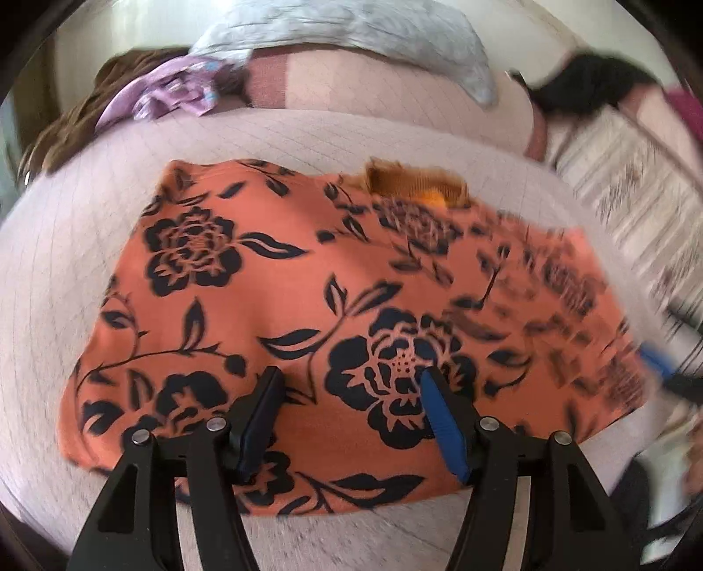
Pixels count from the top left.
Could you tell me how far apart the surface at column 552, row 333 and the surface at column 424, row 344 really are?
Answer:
11.7 cm.
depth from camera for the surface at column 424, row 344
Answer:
13.5 cm.
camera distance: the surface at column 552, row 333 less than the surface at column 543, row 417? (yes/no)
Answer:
No.
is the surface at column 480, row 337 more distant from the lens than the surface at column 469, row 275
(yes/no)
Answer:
No.
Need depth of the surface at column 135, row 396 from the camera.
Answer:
9.5 cm.
